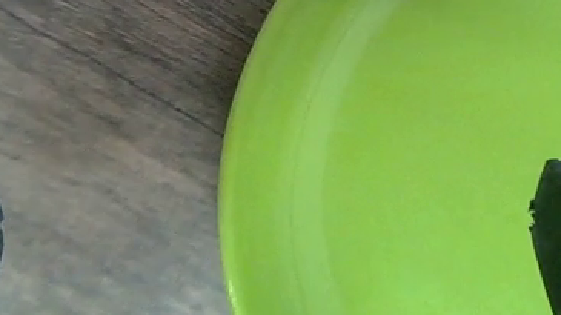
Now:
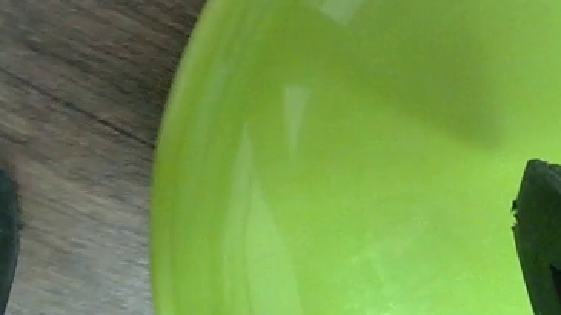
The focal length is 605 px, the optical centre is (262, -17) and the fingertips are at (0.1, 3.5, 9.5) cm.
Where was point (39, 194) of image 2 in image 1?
[124, 166]
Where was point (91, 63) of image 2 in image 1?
[170, 62]
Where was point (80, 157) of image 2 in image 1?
[158, 137]
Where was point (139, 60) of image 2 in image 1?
[207, 61]
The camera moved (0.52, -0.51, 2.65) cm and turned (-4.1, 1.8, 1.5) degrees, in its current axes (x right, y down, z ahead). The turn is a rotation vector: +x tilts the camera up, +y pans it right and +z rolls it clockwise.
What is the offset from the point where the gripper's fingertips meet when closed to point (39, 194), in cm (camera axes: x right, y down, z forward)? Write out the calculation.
Same point in image 1: (124, 166)
Lens distortion: small
Corrected for the turn = (124, 166) rotated by (4.1, -1.8, -1.5) degrees = (111, 125)
Disparity in x = 111 - 39 = 72 px
Pixels from centre = 111 - 262 = -151 px
Depth = (focal length · move right - pixels from centre · move ahead) / disparity = (605 · 0.52 - (-151) · 2.65) / 72 = (314.6 - (-400.15)) / 72 = 714.75 / 72 = 9.9 cm
Right of the camera = (x - centre x) · depth / focal length = (39 - 262) · 9.9 / 605 = -3.6 cm
Down from the camera = (y - centre y) · depth / focal length = (194 - (-17)) · 9.9 / 605 = 3.5 cm
Offset = (right, down, depth) - fingertips = (-3.6, 3.5, 9.9) - (0.1, 3.5, 9.5) = (-3.7, 0.0, 0.4) cm
Is that point where the fingertips would close? maybe
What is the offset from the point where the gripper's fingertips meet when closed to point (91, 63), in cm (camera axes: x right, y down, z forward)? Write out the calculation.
Same point in image 1: (170, 62)
Lens distortion: small
Corrected for the turn = (170, 62) rotated by (4.1, -1.8, -1.5) degrees = (153, 21)
Disparity in x = 153 - 91 = 62 px
Pixels from centre = 153 - 262 = -109 px
Depth = (focal length · move right - pixels from centre · move ahead) / disparity = (605 · 0.52 - (-109) · 2.65) / 62 = (314.6 - (-288.85)) / 62 = 603.45 / 62 = 9.7 cm
Right of the camera = (x - centre x) · depth / focal length = (91 - 262) · 9.7 / 605 = -2.7 cm
Down from the camera = (y - centre y) · depth / focal length = (63 - (-17)) · 9.7 / 605 = 1.3 cm
Offset = (right, down, depth) - fingertips = (-2.7, 1.3, 9.7) - (0.1, 3.5, 9.5) = (-2.8, -2.2, 0.2) cm
Is that point where the fingertips would close? no
